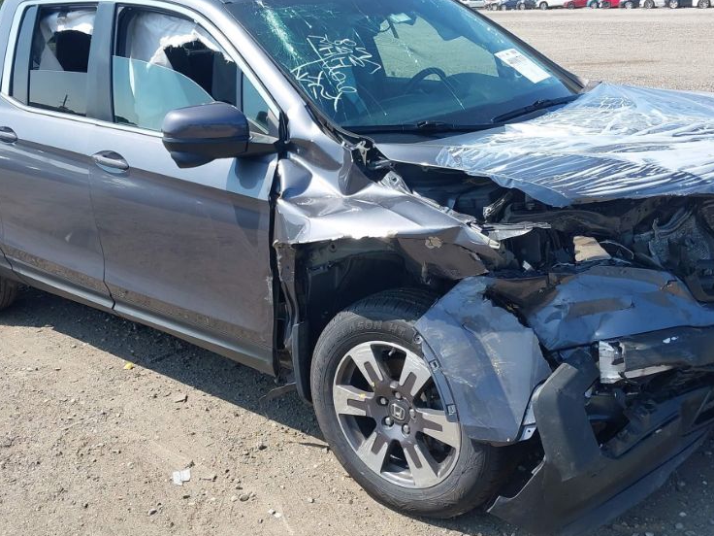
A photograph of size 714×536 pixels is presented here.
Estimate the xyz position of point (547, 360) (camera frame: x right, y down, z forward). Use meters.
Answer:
(0.63, 0.31, 2.97)

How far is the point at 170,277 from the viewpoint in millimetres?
4027

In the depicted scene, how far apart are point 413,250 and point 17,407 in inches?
99.5

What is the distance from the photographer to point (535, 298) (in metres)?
3.00

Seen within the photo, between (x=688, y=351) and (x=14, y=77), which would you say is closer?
(x=688, y=351)

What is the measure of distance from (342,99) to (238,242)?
2.39ft

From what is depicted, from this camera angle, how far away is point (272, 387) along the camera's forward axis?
15.2ft

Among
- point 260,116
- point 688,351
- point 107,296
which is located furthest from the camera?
point 107,296

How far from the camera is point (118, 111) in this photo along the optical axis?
416 cm

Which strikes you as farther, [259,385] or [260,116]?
[259,385]

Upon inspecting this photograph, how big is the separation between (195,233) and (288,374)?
2.39 feet

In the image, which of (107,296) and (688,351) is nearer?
(688,351)

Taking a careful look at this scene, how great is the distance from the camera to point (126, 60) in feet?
13.7

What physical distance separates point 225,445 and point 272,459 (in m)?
0.27

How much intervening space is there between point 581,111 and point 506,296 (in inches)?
49.8

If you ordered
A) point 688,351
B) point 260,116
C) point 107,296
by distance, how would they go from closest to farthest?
1. point 688,351
2. point 260,116
3. point 107,296

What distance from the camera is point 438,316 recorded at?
310cm

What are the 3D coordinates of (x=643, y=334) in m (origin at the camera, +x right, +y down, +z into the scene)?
(0.95, 0.22, 2.96)

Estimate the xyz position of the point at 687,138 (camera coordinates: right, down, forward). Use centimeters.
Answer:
(124, -49, 336)

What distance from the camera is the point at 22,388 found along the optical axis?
187 inches

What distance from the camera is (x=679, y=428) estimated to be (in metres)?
3.12

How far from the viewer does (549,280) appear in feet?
9.78

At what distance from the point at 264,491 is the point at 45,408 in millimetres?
1482
